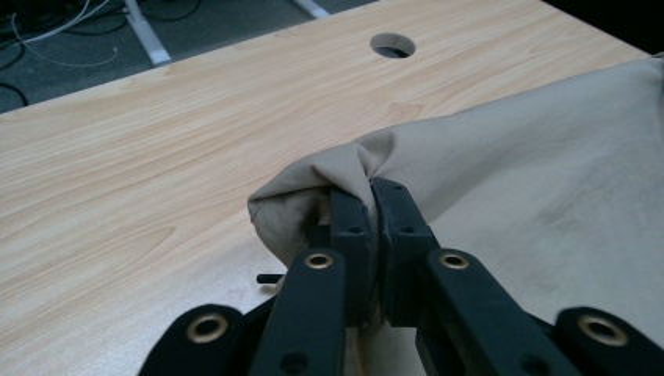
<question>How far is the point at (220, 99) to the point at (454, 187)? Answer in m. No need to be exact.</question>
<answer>0.23 m</answer>
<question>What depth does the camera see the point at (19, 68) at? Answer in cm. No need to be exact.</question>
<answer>130 cm</answer>
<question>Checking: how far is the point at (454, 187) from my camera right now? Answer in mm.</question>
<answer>157 mm</answer>
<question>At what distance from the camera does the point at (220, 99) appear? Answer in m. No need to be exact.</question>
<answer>0.30 m</answer>
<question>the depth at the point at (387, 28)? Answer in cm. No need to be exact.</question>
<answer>39 cm</answer>
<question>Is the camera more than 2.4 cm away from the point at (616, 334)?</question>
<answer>Yes</answer>
